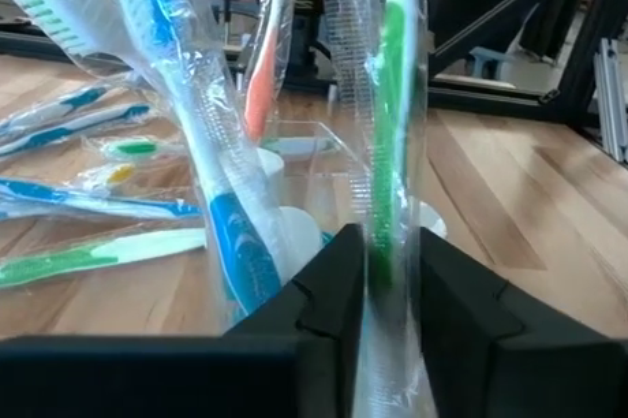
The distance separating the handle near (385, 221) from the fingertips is 0.7 in.
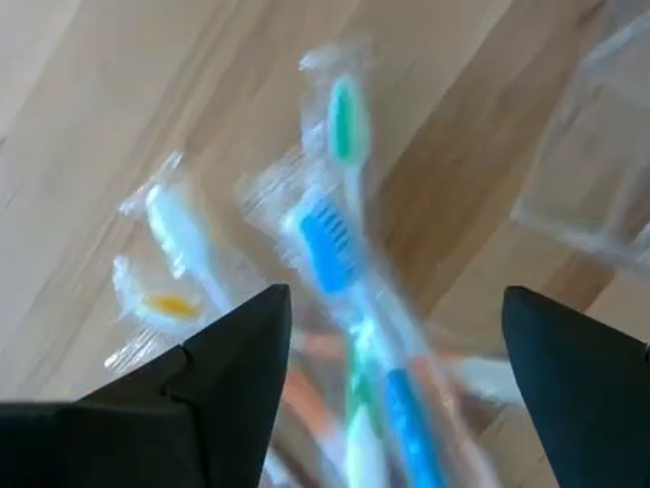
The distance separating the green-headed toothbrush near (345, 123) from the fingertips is 3.2 in.
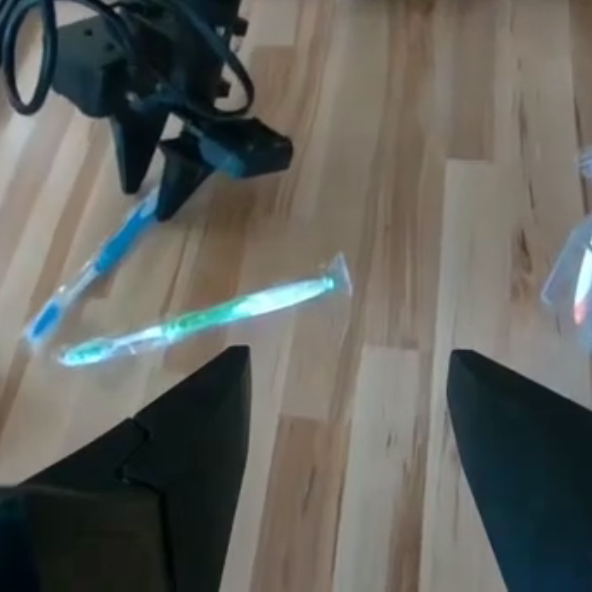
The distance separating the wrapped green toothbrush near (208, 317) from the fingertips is 10.7 in.
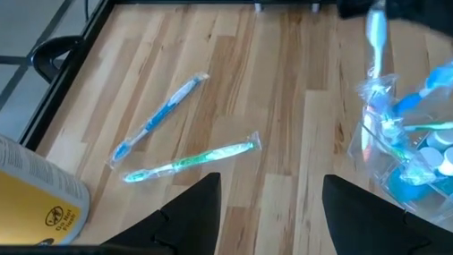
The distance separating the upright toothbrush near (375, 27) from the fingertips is 8.4 in.
